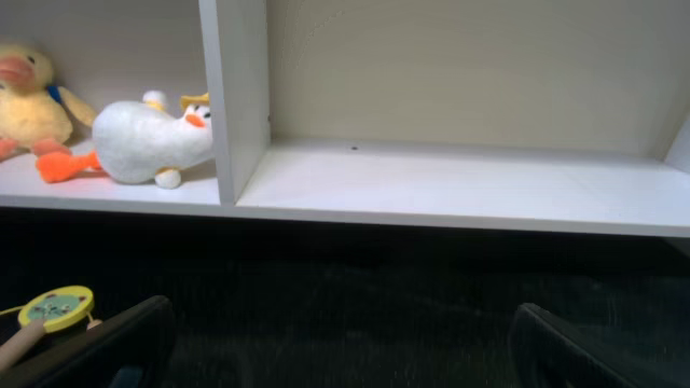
The sideways correction needed to align the end effector with the yellow plush duck at <26, 102> is 329 mm to the left.
Lining the jaws up with the small yellow rattle drum at <49, 313> requires a translation of 240 mm to the left and 142 mm down.
The straight-line distance between the gripper tips and the white plush duck at <151, 140> is 271 mm.
The estimated depth of the yellow plush duck at <26, 102> from the camera is 358 mm.
